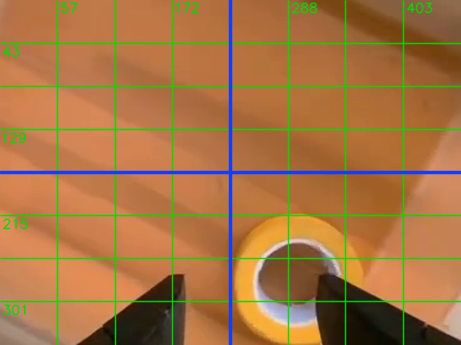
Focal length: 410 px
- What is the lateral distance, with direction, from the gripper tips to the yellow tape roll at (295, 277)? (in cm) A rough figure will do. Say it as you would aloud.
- three centimetres to the right
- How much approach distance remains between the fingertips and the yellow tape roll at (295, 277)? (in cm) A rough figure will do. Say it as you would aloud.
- ten centimetres
